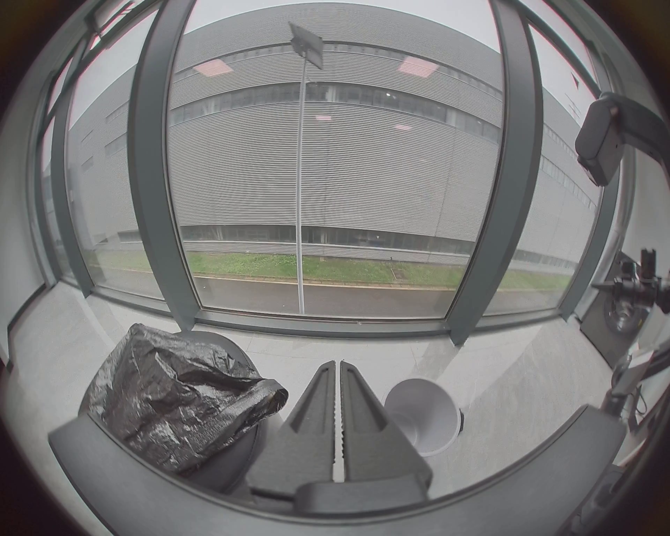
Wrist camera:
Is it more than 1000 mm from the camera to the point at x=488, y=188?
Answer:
no
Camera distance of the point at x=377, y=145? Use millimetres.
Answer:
about 536 mm
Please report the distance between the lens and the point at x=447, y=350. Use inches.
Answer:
about 30.6 in
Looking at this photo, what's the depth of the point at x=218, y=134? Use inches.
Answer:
about 18.9 in
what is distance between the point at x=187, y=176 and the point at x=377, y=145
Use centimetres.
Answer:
about 72.7 cm
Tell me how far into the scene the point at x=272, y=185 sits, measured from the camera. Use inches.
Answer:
about 23.2 in
